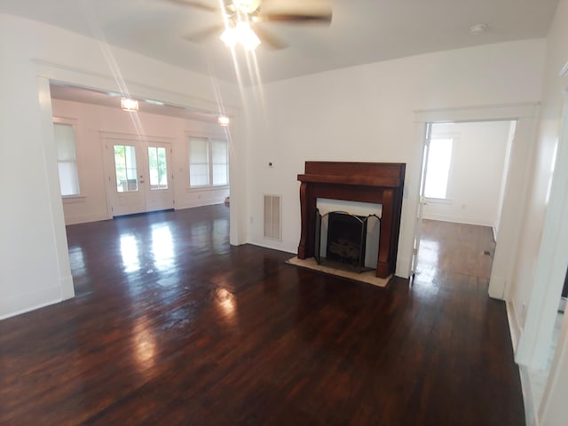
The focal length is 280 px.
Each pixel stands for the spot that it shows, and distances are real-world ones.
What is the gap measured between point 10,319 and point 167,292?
1.37 m

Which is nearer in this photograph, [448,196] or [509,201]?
[509,201]

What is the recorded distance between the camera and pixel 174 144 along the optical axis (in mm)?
8305

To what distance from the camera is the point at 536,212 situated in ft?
7.73

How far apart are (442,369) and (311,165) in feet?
9.88

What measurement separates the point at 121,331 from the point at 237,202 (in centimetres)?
291

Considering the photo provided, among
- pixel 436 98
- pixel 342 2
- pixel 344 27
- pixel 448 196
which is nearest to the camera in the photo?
pixel 342 2

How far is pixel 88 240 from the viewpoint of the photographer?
5223 mm

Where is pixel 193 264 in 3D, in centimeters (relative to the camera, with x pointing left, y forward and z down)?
(135, 414, 76)

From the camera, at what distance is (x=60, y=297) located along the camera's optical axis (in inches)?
117

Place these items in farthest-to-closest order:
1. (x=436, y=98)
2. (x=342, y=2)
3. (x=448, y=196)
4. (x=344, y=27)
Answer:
(x=448, y=196), (x=436, y=98), (x=344, y=27), (x=342, y=2)

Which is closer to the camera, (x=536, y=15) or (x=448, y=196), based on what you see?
(x=536, y=15)

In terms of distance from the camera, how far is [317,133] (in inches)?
166

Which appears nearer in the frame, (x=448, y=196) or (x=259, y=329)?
(x=259, y=329)

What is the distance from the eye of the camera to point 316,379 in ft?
6.45

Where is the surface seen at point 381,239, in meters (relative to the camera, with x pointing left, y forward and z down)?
(-1.29, 3.66, 0.35)

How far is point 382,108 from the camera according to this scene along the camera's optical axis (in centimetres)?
365

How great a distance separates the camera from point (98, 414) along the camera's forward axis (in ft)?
5.43

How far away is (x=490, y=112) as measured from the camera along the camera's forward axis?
302 cm

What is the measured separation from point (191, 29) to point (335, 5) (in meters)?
1.42

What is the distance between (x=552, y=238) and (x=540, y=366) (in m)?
0.96

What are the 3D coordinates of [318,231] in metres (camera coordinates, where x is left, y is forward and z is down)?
(-0.53, 4.27, 0.28)

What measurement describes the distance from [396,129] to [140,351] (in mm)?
3667
